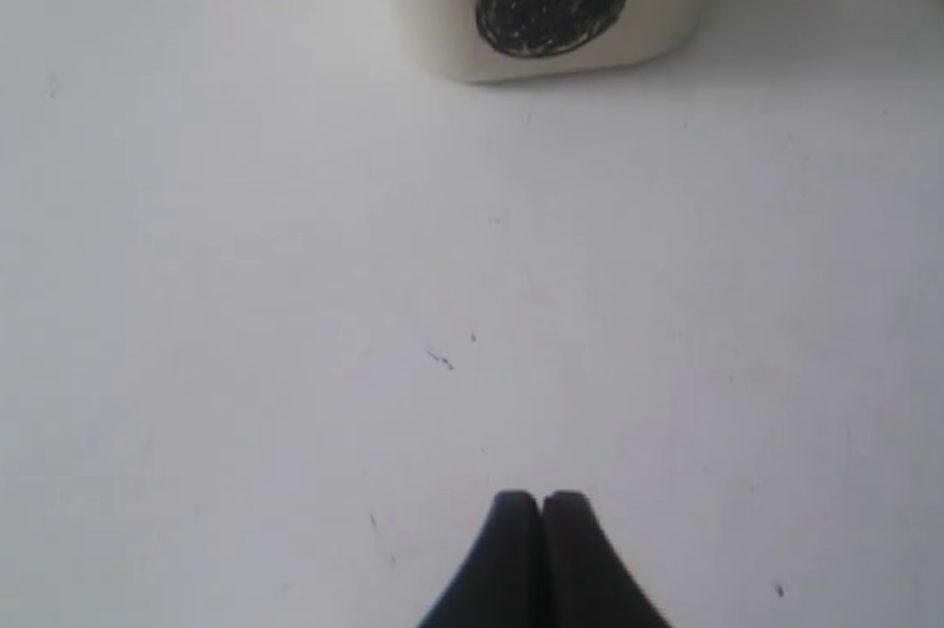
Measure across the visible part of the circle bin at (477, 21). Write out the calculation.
Physical size ~ 14.6 cm
Edge pixels: (399, 21), (696, 21)
Apparent size = 696 - 399 = 297 px
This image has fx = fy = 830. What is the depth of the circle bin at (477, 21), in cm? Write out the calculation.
Distance from the camera = focal length * physical size / apparent size = 830 * 14.6 / 297 = 40.8 cm
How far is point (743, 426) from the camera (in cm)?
31.3
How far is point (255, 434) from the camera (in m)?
0.312
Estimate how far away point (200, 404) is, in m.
0.320
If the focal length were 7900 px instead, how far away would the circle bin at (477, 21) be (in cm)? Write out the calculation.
Distance from the camera = focal length * physical size / apparent size = 7900 * 14.6 / 297 = 388.4 cm
